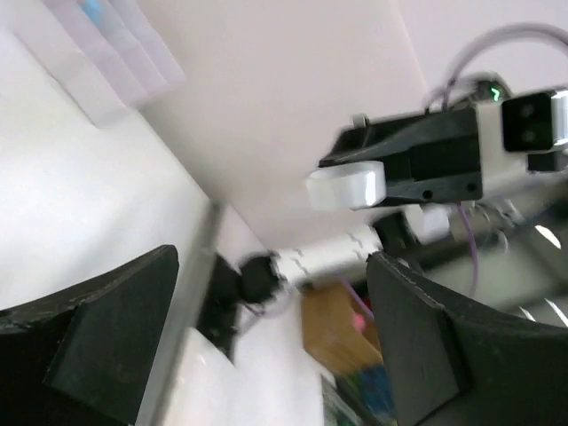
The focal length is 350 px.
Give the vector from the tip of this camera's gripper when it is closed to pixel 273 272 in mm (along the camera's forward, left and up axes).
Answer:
(473, 12, -83)

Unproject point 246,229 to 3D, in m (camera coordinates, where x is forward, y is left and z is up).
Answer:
(0.935, 0.101, -0.035)

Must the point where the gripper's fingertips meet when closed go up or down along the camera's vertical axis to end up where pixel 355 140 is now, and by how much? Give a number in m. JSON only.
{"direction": "up", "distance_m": 0.076}

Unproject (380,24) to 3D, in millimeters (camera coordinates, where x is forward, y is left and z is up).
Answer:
(666, -186, 370)

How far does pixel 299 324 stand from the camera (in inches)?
39.59

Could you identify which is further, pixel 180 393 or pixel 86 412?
pixel 180 393

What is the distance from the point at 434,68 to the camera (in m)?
0.704

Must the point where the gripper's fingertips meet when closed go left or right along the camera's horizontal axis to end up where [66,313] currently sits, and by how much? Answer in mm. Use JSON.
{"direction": "left", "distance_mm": 42}

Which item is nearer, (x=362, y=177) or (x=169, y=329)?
(x=362, y=177)

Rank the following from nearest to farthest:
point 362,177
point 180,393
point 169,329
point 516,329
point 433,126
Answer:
point 516,329
point 362,177
point 433,126
point 180,393
point 169,329

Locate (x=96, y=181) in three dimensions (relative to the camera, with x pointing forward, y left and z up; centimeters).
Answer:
(53.4, 29.0, 5.4)

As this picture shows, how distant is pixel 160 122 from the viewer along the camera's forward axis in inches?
30.68

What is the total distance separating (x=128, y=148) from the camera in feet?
2.093

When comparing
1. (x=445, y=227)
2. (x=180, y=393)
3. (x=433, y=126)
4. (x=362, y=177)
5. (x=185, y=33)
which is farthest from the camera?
(x=185, y=33)

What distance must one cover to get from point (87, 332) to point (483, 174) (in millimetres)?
270

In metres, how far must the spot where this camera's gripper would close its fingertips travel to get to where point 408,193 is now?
0.143

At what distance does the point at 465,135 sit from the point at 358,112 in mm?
544

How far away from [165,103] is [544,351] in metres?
0.832

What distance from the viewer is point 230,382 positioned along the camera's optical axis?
0.616 m

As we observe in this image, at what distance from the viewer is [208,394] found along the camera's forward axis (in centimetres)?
55.3

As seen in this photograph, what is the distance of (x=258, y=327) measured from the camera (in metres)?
0.787

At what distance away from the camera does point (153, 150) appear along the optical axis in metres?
0.706

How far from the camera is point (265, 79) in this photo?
73.8 cm

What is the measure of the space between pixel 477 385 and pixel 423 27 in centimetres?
75.6

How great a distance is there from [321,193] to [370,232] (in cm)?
42.2

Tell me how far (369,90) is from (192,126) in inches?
15.90

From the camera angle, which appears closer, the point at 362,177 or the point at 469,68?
the point at 362,177
